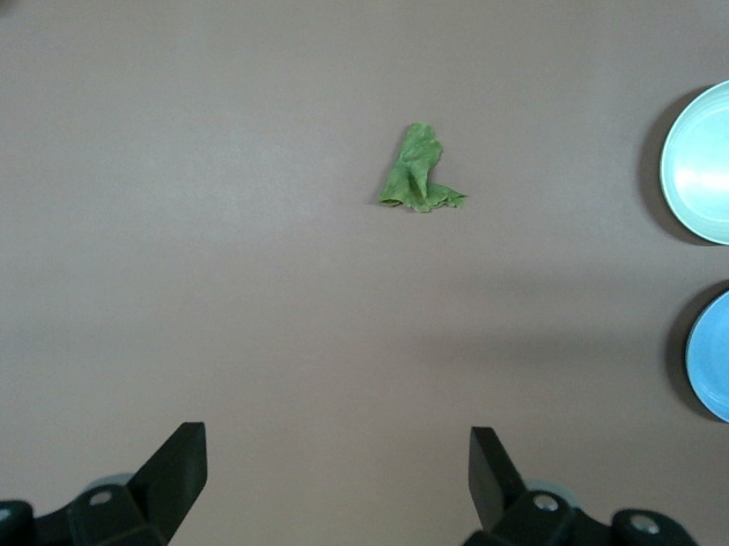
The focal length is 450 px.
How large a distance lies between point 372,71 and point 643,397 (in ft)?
1.83

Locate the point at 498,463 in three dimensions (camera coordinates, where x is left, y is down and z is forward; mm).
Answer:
(-37, 53, 123)

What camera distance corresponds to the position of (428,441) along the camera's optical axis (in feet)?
2.00

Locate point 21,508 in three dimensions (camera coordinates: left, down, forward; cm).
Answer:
(8.3, 5.7, 10.7)

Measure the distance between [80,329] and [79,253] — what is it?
0.10 metres

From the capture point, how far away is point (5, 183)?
0.60 meters

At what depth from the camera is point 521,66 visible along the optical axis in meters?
0.56

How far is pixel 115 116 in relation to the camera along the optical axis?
58.5cm

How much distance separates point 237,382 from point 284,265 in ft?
0.57

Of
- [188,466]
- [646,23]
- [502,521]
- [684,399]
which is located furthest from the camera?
[684,399]

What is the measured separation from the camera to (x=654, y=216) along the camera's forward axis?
1.861 ft

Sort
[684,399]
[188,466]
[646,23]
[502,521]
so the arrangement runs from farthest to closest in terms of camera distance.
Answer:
[684,399]
[646,23]
[188,466]
[502,521]

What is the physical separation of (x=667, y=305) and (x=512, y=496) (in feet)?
1.93

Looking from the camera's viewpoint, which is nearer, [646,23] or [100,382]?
[646,23]

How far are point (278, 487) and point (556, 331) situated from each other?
17.29 inches

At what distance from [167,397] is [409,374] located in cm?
33.7

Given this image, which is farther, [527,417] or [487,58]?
[527,417]

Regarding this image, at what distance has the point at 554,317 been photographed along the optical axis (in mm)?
586

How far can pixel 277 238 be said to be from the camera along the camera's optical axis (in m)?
0.59

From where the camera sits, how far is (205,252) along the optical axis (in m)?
0.60

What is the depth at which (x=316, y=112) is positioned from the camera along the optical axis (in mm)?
573

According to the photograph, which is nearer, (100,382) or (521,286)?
(521,286)

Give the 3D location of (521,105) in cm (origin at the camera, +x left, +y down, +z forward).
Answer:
(-19.7, -21.0, 56.1)
